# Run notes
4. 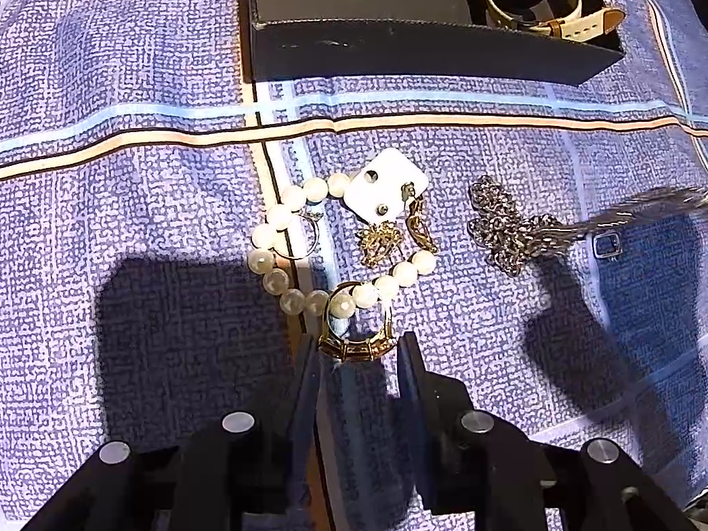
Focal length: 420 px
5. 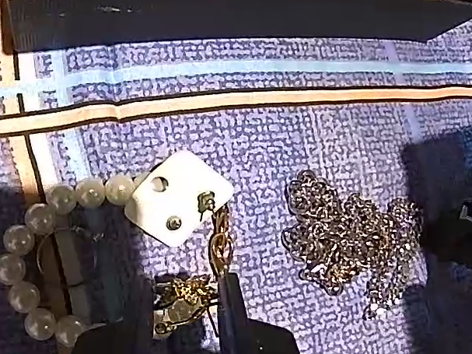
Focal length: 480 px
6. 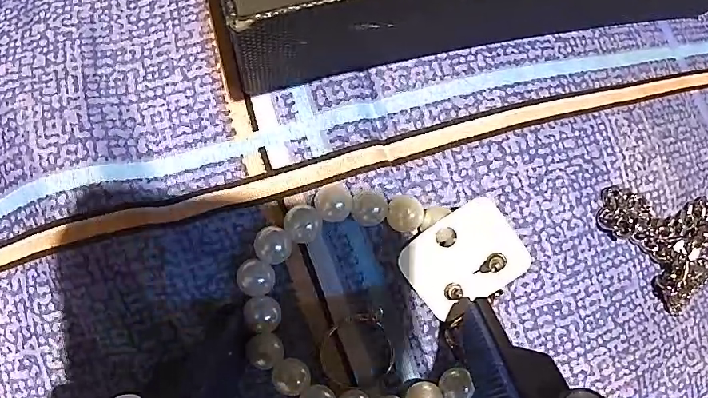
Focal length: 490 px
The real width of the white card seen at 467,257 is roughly 3.0 cm.
